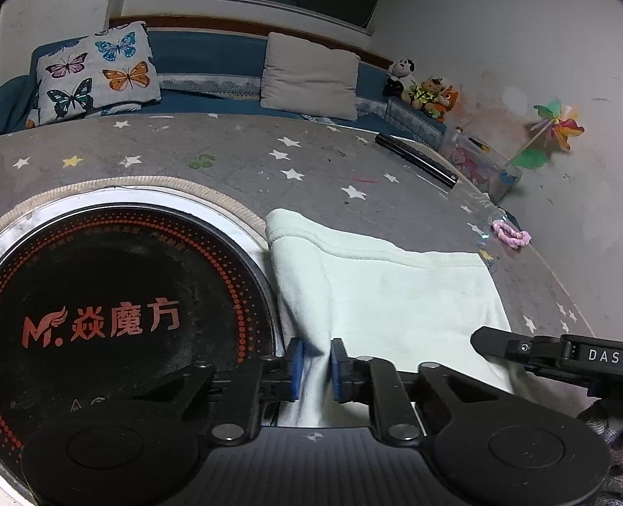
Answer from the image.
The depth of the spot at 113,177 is 23.6cm.
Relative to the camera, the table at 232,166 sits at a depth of 30.1cm.
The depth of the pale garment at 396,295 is 20.6cm.
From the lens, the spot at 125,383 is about 12.7cm away.
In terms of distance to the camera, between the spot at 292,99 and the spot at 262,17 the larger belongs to the spot at 262,17.
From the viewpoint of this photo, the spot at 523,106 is 118.1cm away.
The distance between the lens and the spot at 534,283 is 33.3cm.
